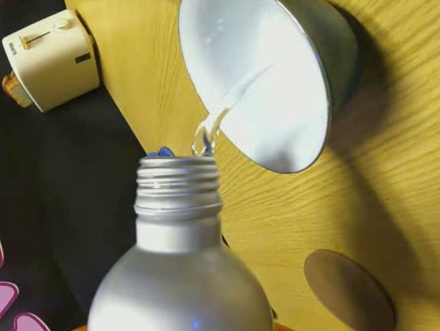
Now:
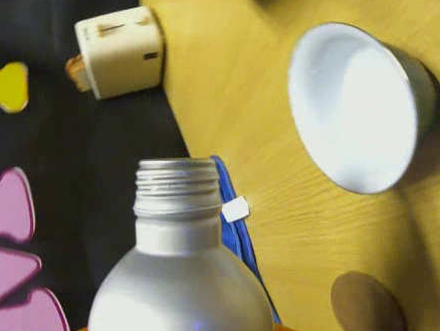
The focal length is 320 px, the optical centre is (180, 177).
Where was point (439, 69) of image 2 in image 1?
[355, 6]
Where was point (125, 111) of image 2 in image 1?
[71, 119]
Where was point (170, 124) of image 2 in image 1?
[119, 124]
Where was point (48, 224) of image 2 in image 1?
[16, 250]
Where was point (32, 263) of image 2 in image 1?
[9, 290]
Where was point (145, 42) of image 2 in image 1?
[73, 45]
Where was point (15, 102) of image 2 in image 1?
out of view
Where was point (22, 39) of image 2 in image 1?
out of view
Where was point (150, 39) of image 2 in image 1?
[77, 41]
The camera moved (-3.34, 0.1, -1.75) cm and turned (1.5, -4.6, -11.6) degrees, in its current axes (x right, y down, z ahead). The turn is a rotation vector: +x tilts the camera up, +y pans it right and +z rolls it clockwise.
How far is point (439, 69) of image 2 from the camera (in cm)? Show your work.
Match in image 1: (355, 6)
Lens distortion: too large to triangulate
Depth by eye ≈ 10.8 cm
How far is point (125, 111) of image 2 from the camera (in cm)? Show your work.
Match in image 1: (71, 119)
Lens distortion: too large to triangulate
Depth by eye ≈ 68.5 cm
